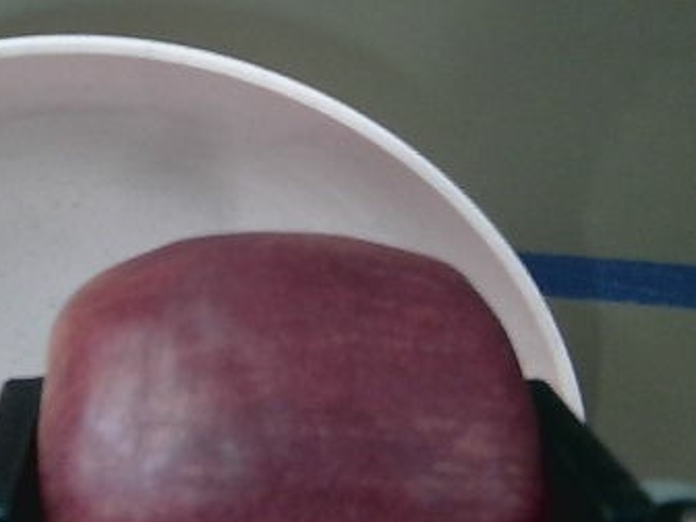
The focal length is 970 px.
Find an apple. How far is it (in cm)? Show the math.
Pixel: (297, 500)
Edge pixels: (38, 461), (539, 461)
Size in pixels = 539 - 38 = 501 px
Physical size ≈ 6.5 cm
Distance from the camera = focal length * physical size / size in pixels = 970 * 6.5 / 501 = 12.6 cm
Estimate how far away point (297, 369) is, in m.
0.122
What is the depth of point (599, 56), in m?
0.194
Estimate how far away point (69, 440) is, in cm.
12.3
